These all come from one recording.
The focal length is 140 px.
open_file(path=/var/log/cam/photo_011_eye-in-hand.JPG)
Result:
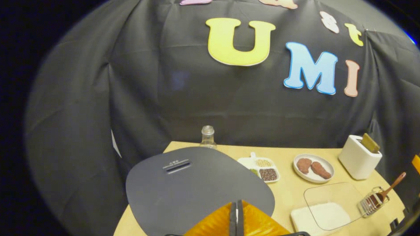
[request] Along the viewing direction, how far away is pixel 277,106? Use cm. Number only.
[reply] 72.2
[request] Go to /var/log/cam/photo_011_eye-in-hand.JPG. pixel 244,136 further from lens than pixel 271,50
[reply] Yep.
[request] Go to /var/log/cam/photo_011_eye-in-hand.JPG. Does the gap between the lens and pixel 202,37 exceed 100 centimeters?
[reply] Nope.
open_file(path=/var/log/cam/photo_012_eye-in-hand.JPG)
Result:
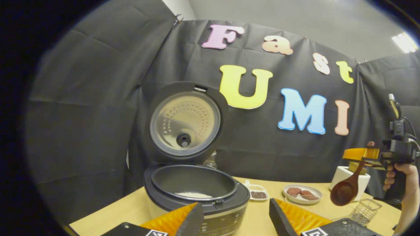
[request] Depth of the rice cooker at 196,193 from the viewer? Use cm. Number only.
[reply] 37.8
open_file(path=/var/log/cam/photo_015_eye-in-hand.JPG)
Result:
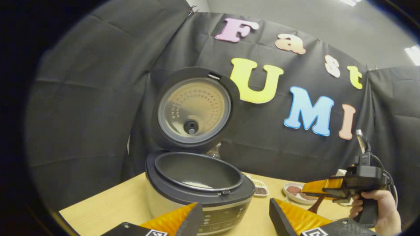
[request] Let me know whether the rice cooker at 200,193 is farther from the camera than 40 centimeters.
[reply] Nope.
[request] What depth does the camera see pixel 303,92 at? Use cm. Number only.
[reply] 82.6
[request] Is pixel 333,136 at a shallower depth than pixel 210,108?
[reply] Nope.
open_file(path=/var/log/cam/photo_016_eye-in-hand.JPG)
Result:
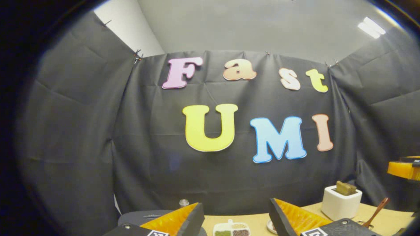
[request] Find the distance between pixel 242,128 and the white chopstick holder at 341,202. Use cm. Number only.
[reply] 77.3
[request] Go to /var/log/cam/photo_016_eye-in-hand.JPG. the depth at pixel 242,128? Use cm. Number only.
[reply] 90.1
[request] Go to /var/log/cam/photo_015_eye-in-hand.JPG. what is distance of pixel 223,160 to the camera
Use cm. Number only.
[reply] 87.8
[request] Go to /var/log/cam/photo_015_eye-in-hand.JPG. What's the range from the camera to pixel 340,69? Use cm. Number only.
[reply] 76.8
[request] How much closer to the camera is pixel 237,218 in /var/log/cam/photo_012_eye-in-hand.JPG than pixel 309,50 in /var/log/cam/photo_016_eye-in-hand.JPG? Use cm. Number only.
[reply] 179.7
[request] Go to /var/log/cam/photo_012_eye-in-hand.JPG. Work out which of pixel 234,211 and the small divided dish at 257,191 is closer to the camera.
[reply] pixel 234,211
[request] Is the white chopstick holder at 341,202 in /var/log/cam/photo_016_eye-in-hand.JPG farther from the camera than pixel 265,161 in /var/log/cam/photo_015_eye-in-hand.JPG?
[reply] Nope.
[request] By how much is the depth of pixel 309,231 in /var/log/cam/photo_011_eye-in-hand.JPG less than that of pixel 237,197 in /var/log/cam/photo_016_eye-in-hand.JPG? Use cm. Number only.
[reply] 55.8
